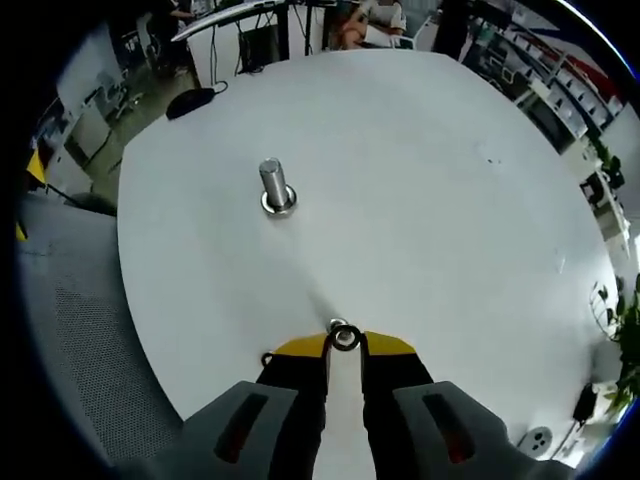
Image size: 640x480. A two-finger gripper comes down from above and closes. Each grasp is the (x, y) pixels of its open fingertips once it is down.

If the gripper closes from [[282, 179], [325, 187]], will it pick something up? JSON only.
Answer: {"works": false, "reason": "finger_hits_object"}

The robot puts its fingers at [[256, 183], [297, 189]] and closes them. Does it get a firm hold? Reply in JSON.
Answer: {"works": true}

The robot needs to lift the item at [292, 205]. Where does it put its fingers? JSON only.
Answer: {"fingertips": [[252, 194], [297, 179]]}

